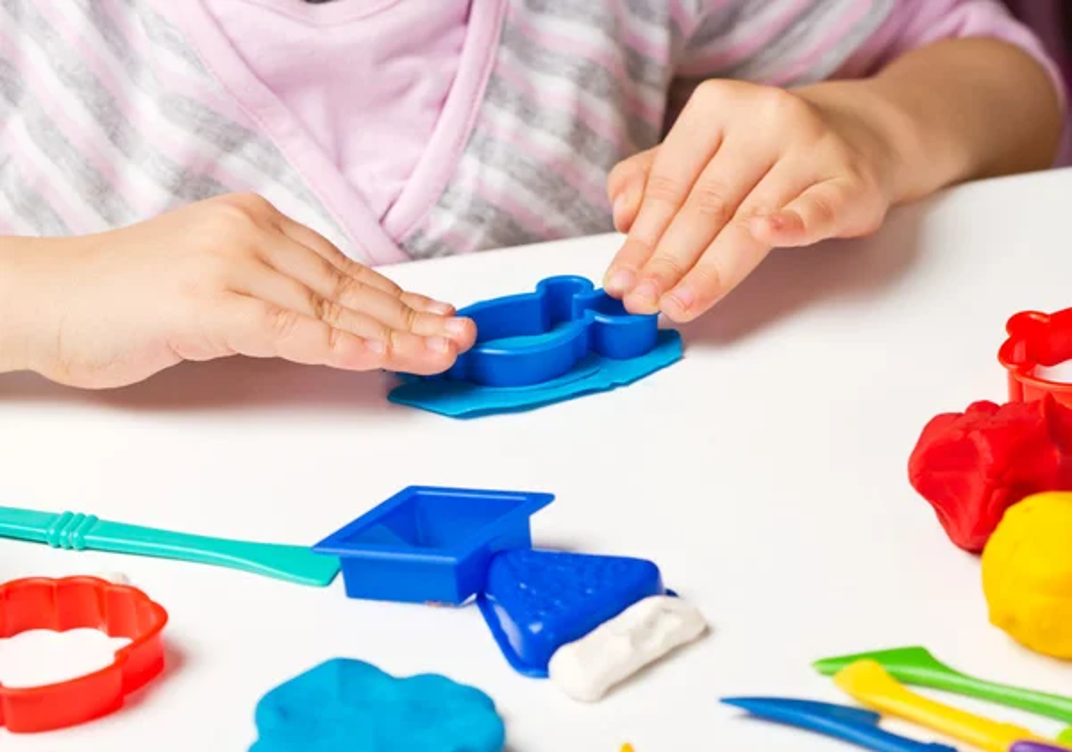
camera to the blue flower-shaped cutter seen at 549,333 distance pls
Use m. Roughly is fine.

It's about 0.60 m away.

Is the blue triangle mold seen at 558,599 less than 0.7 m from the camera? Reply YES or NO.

YES

